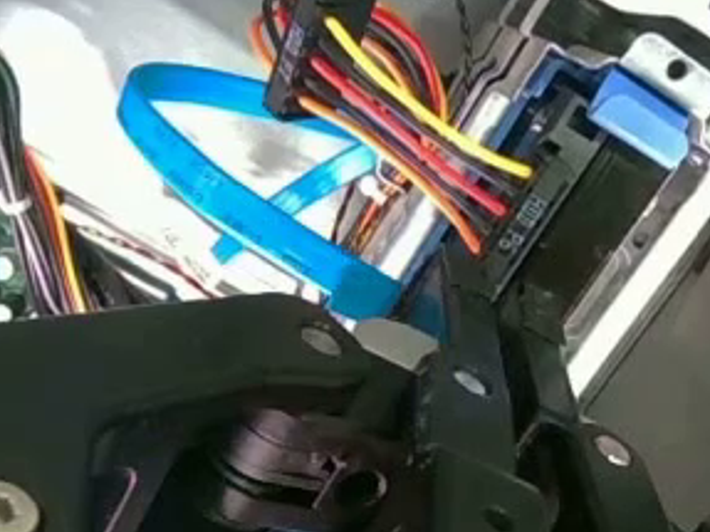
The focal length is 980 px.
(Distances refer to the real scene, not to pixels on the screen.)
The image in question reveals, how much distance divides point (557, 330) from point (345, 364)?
5.4 centimetres

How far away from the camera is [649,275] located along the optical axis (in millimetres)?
172

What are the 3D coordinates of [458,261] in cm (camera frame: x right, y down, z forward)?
(1.7, -0.1, 16.1)

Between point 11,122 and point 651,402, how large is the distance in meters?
0.193

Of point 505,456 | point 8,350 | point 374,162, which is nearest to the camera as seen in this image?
point 8,350

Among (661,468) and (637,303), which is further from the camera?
(661,468)

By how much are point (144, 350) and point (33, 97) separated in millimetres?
251

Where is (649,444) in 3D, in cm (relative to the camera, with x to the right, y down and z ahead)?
(8.4, 5.1, 27.3)

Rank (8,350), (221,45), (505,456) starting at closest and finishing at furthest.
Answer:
(8,350), (505,456), (221,45)

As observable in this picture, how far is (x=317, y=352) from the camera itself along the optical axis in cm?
11.5

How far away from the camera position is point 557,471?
12.7 centimetres

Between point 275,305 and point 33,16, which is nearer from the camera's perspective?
point 275,305

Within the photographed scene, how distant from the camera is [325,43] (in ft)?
0.568

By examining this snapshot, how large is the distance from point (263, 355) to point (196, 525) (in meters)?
0.023

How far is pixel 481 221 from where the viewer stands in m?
0.167

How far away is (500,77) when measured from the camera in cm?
19.7

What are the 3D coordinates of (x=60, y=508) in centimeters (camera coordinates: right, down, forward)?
(-2.3, 1.9, 7.5)

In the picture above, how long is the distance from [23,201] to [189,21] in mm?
92

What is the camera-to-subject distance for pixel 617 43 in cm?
16.3

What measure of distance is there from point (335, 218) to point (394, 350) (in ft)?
0.465

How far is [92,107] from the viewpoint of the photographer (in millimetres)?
328

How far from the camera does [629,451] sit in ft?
0.426

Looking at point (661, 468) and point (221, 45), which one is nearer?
point (661, 468)
